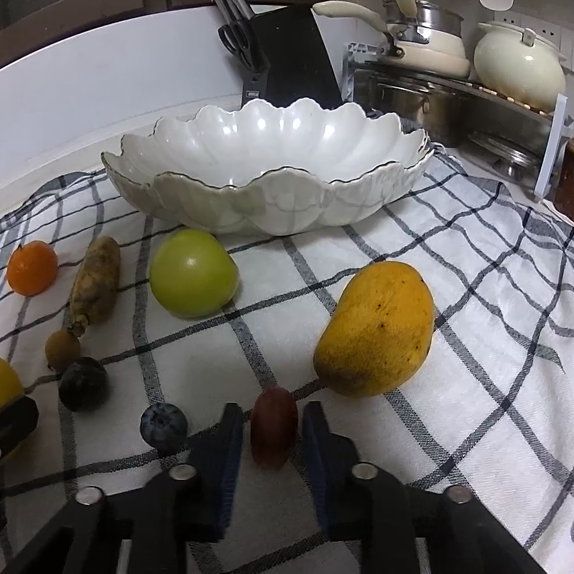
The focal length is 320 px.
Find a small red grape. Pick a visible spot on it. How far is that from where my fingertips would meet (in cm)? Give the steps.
Where the fingertips would meet: pixel (274, 415), depth ≈ 12.9 cm
Small red grape: pixel (273, 433), depth ≈ 11.8 cm
Forward = object depth − fingertip depth = 11.8 − 12.9 = -1.1 cm
Right of the fingertips ≈ 0.0 cm
Down from the fingertips ≈ 0.4 cm
Straight-line distance = √(forward² + right² + down²) = √((-1.1)² + 0.0² + 0.4²) = 1.2 cm
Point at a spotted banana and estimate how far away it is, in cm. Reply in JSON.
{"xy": [95, 284], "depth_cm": 17.0}
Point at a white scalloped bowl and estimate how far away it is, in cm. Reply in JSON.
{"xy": [267, 191], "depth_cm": 15.5}
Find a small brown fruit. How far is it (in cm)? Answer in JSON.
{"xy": [63, 349], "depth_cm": 14.8}
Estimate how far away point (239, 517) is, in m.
0.108
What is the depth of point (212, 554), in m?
0.098
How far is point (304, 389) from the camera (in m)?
0.146
